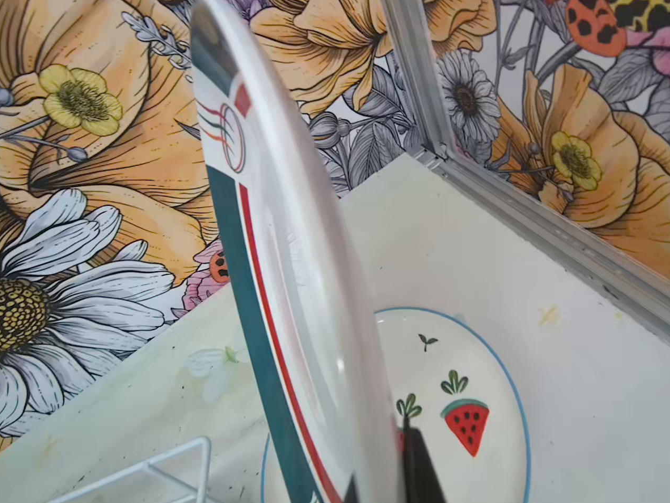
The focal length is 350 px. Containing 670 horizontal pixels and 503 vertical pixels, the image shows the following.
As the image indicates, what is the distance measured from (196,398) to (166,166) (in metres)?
0.250

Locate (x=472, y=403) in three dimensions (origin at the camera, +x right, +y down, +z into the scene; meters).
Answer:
(0.110, 0.112, 0.267)

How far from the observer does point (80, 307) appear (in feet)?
1.637

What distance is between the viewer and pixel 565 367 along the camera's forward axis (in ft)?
0.856

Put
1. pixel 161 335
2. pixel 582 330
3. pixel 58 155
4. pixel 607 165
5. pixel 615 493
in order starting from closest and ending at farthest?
1. pixel 615 493
2. pixel 582 330
3. pixel 607 165
4. pixel 58 155
5. pixel 161 335

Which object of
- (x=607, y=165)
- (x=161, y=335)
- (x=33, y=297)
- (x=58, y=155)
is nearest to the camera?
(x=607, y=165)

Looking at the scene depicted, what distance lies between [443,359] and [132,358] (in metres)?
0.433

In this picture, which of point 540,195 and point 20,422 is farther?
point 20,422

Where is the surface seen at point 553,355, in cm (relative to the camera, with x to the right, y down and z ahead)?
(18.2, 8.1, 27.0)

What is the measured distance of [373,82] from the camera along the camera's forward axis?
48.2 cm

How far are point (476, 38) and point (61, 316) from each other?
0.575 metres

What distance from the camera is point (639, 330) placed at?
0.813 feet

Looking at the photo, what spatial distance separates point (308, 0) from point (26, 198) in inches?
13.84

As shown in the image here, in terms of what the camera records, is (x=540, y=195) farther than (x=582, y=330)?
Yes

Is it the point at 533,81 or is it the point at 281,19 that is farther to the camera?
the point at 281,19

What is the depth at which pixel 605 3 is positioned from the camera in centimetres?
21.7

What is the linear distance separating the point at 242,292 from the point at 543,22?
30.9 cm

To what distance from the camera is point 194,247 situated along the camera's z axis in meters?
0.512

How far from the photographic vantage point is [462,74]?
416 mm

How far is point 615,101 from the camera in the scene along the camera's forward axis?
9.79 inches

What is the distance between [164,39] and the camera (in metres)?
0.385

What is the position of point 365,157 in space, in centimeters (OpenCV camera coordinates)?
(5.0, -13.3, 53.8)
